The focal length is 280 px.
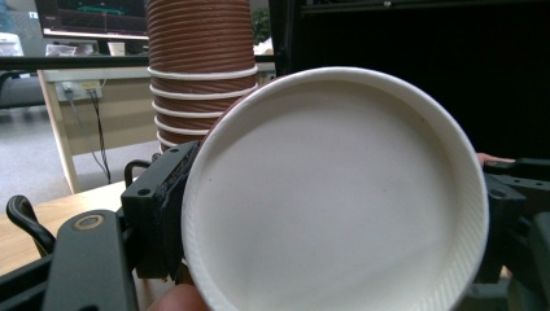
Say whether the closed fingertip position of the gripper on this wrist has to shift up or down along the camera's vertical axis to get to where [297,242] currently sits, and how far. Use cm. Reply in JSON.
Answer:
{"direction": "down", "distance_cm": 2.2}

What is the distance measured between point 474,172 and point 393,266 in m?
0.032

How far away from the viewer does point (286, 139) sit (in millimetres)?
78

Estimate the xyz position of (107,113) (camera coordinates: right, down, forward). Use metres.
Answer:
(-0.815, -0.205, 1.356)

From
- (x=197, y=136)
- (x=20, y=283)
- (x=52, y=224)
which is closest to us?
(x=20, y=283)

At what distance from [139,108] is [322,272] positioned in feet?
5.176

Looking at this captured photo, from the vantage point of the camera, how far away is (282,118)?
78 mm

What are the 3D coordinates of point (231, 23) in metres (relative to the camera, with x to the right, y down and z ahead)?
(-0.031, -0.094, 0.200)

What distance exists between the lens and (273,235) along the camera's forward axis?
0.078 metres

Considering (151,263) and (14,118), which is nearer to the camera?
(151,263)

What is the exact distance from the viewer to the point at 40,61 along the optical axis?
846 millimetres

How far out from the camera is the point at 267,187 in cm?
7.8

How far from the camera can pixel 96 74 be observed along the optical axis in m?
1.268

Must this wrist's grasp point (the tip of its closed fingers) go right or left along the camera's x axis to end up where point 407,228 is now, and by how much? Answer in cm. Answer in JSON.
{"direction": "right", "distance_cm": 2.7}

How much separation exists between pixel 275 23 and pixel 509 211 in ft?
5.272

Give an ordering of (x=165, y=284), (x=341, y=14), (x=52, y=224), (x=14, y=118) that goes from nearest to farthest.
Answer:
(x=165, y=284), (x=52, y=224), (x=341, y=14), (x=14, y=118)

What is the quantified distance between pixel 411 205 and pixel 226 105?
164 millimetres

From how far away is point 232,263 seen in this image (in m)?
0.077

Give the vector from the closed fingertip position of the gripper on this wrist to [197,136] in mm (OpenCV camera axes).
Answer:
(-69, -17, 105)

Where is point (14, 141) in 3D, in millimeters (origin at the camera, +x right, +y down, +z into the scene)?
(-2152, -114, 2311)

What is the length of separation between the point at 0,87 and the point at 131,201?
129.96 inches

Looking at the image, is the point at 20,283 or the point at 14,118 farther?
the point at 14,118

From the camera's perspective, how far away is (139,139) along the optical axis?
150.9 centimetres

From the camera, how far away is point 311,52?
1.518 metres

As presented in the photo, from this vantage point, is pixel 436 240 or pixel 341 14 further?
pixel 341 14

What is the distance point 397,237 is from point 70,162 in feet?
5.343

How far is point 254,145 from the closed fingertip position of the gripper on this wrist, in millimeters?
37
